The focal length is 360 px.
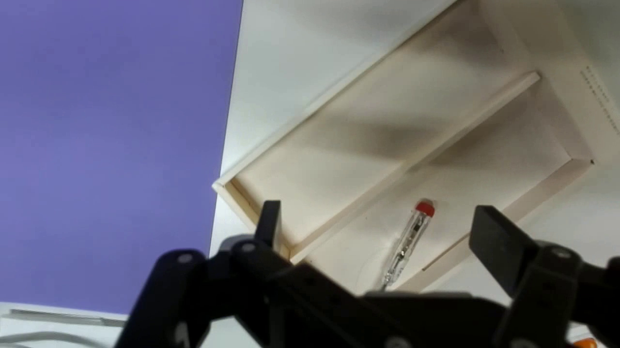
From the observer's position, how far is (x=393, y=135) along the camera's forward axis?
296 millimetres

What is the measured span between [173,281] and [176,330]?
0.061ft

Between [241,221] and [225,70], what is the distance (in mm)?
125

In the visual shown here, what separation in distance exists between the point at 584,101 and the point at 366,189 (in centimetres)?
17.5

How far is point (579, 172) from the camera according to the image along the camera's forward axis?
11.41 inches

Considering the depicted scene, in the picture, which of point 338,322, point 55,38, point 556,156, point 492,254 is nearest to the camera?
point 338,322

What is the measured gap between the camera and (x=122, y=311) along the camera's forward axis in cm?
30.9

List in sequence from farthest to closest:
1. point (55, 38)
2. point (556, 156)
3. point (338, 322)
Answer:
point (556, 156), point (55, 38), point (338, 322)

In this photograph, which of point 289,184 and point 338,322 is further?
point 289,184

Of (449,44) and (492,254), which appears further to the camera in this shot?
(449,44)

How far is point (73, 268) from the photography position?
0.299 meters

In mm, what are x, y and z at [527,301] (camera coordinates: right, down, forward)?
(52, 30, 85)

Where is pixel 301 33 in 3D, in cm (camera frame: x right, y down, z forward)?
(-0.9, -11.2, 27.8)

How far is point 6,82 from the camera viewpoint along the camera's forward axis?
26.8 centimetres

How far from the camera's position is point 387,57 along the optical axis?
0.934ft

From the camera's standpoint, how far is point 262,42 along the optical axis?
0.909ft

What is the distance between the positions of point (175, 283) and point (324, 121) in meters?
0.214

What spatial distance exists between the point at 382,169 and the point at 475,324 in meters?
0.220

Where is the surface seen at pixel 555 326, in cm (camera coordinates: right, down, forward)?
(5.2, 3.2, 7.5)

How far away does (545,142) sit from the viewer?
30.3cm

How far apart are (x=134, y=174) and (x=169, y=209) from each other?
0.129 ft

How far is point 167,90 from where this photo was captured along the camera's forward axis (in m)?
0.279

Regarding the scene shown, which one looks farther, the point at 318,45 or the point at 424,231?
the point at 424,231
